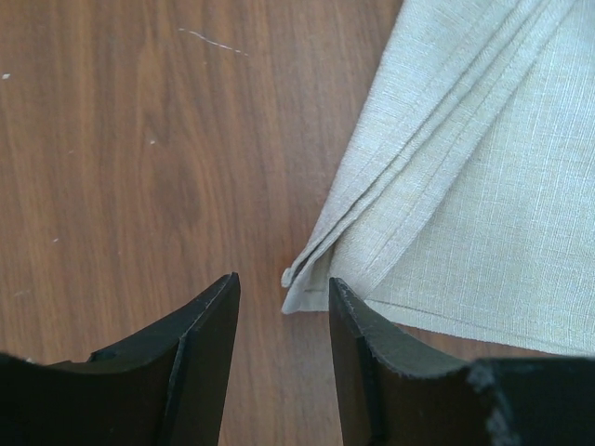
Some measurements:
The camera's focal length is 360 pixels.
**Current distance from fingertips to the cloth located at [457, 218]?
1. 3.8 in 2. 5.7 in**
1. 3.8 in

